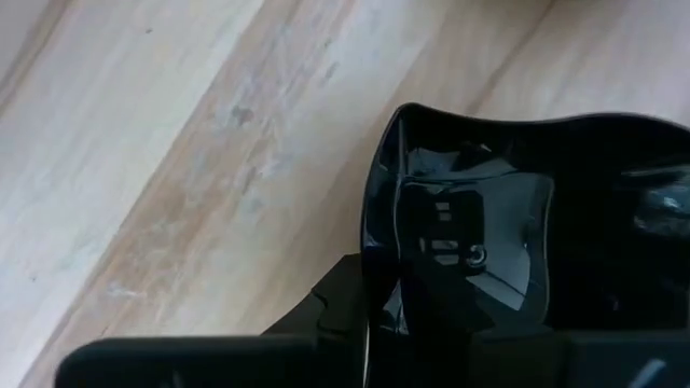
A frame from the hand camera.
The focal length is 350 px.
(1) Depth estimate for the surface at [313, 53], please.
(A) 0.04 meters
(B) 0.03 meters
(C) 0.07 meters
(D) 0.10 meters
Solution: D
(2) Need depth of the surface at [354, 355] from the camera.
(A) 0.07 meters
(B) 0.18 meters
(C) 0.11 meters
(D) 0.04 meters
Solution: A
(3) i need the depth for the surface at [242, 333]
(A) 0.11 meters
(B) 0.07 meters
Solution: A
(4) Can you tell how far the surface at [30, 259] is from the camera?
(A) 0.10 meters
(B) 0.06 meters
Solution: A
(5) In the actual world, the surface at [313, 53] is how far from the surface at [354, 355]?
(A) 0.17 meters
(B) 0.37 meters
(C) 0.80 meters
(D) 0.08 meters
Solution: D
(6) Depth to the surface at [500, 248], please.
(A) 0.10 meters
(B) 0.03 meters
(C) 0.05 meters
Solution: A
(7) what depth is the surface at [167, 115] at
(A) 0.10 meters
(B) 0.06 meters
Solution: A
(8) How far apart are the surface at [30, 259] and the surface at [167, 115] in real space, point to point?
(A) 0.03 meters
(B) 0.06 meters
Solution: B
